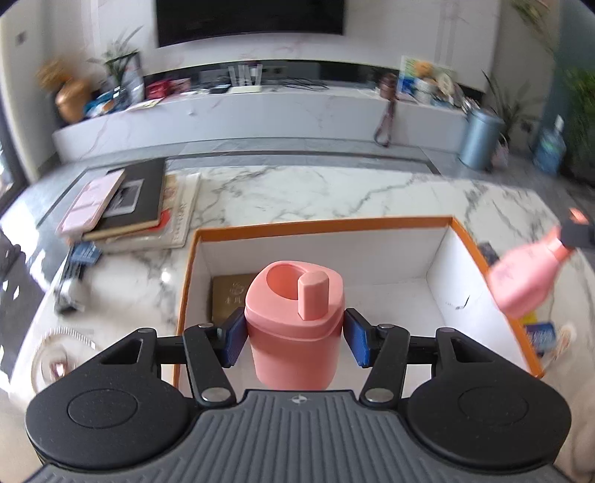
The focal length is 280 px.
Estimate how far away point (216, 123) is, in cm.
158.4
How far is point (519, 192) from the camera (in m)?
0.59
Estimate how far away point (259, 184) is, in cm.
53.9
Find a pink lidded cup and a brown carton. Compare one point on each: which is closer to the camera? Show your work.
Pink lidded cup: at (294, 308), depth ≈ 12.4 cm
Brown carton: at (229, 301), depth ≈ 28.7 cm
Compare the depths: 12.4 < 28.7
Closer: pink lidded cup
